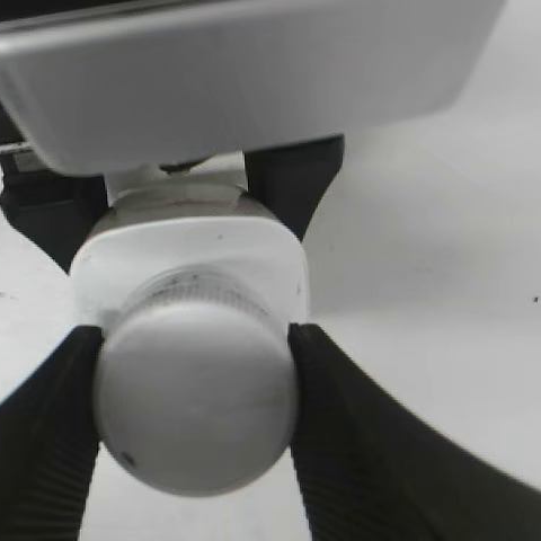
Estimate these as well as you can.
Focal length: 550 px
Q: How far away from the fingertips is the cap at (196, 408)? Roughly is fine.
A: Distance from the fingertips to the cap at (196, 408): 0.02 metres.
